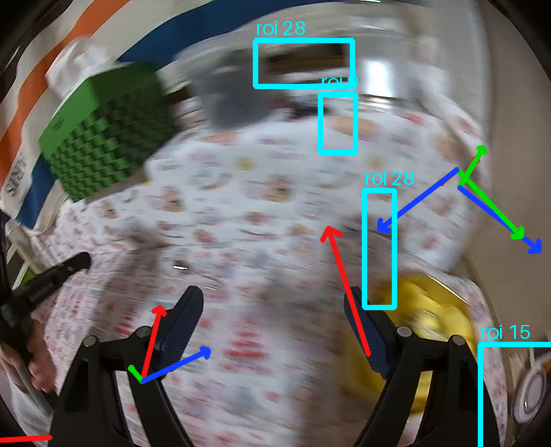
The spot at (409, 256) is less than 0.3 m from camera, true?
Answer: Yep
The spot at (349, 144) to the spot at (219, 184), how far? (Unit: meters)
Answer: Estimated: 0.141 m.
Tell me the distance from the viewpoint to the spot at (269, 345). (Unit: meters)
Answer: That's 0.171 m.
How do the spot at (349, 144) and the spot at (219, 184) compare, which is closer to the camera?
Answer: The spot at (349, 144) is closest.
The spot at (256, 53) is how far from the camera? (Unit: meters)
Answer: It's 0.151 m away.
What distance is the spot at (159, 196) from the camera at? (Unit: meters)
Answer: Roughly 0.234 m from the viewpoint.
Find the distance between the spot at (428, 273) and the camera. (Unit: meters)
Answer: Around 0.185 m.
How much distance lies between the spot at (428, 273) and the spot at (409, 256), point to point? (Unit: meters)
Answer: It's about 0.033 m.
